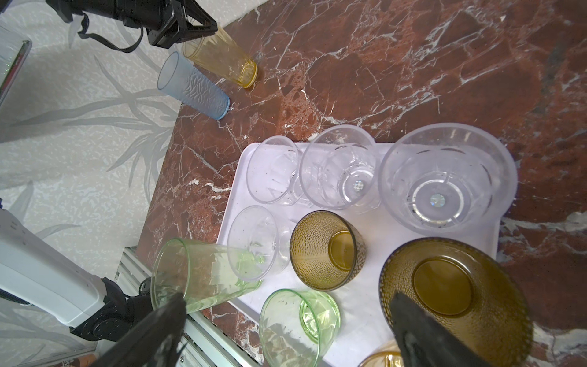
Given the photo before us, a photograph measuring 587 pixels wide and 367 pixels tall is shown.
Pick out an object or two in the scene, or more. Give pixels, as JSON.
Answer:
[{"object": "dark brown glass", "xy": [457, 292]}]

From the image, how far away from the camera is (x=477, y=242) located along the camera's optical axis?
0.197 metres

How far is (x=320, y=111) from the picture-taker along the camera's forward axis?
0.353 m

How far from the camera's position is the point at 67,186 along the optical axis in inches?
22.47

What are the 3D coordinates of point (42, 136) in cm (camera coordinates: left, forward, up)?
(62.1, 52.7, 11.8)

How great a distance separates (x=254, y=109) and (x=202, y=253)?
1.044 feet

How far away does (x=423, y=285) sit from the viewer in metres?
0.212

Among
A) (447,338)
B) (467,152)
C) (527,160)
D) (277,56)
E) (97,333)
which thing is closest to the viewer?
(447,338)

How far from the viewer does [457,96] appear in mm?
243

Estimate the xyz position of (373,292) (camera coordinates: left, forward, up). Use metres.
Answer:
(-0.102, 0.241, -0.117)

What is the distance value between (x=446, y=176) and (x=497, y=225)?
0.190 ft

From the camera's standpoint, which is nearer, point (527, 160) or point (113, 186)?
point (527, 160)

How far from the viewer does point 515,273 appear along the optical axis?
0.184 meters

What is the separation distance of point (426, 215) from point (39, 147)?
845mm

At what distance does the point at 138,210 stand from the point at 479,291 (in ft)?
2.790

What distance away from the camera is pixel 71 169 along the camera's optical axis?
573 millimetres

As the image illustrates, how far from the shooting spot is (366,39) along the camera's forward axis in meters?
0.334

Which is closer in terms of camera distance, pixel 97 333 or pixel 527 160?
pixel 527 160
